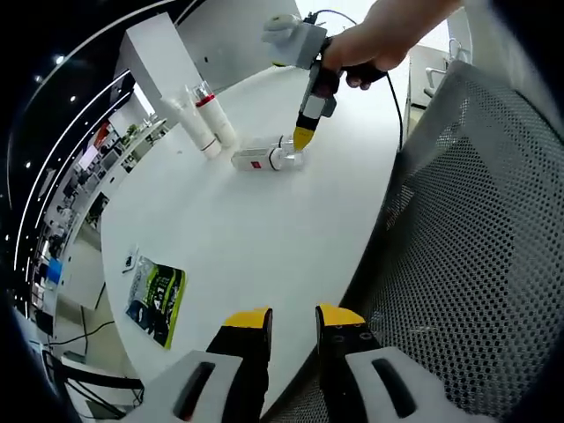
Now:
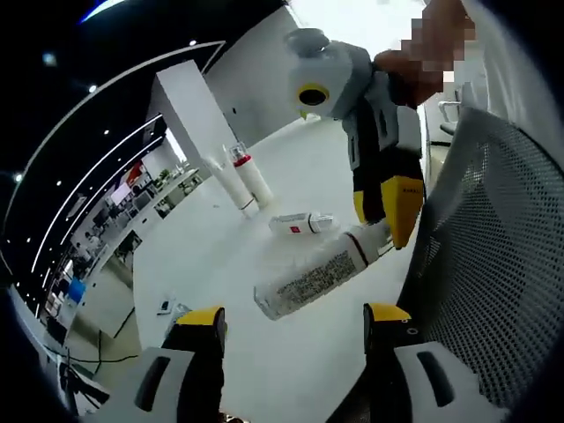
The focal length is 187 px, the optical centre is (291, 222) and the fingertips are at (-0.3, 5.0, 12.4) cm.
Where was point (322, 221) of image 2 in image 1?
[283, 159]
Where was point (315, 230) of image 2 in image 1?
[276, 168]
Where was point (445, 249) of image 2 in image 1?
[418, 201]
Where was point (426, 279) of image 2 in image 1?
[396, 229]
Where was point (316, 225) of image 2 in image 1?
[278, 163]
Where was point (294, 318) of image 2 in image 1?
[255, 260]
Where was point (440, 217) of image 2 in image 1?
[414, 167]
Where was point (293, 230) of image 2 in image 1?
[254, 165]
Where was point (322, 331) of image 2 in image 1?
[284, 275]
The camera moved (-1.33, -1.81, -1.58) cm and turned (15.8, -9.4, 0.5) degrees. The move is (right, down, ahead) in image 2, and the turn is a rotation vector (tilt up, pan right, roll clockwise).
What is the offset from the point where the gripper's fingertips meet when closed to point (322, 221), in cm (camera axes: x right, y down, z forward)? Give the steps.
Same point in image 1: (283, 159)
Lens distortion: small
Corrected for the turn = (283, 159) rotated by (-15.8, 9.4, -0.5) degrees = (313, 213)
Disparity in x = 313 − 322 = -9 px, too small to triangulate
Depth ≈ 28.8 cm
Right of the camera = (x − centre x) × depth ÷ focal length = (322 − 291) × 28.8 ÷ 187 = 4.8 cm
Down from the camera = (y − centre y) × depth ÷ focal length = (221 − 222) × 28.8 ÷ 187 = -0.2 cm
From the fingertips = (right, down, depth) − fingertips = (4.8, -0.2, 28.8) − (-0.3, 5.0, 12.4) = (5.1, -5.2, 16.4) cm
Would the fingertips close on that exact spot? no
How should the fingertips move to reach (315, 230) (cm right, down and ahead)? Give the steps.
Same point in image 1: (276, 168)
Lens distortion: too large to triangulate
Depth ≈ 29.9 cm
Right of the camera = (x − centre x) × depth ÷ focal length = (315 − 291) × 29.9 ÷ 187 = 3.8 cm
Down from the camera = (y − centre y) × depth ÷ focal length = (230 − 222) × 29.9 ÷ 187 = 1.3 cm
From the fingertips = (right, down, depth) − fingertips = (3.8, 1.3, 29.9) − (-0.3, 5.0, 12.4) = (4.1, -3.7, 17.5) cm
Would the fingertips close on that exact spot? no
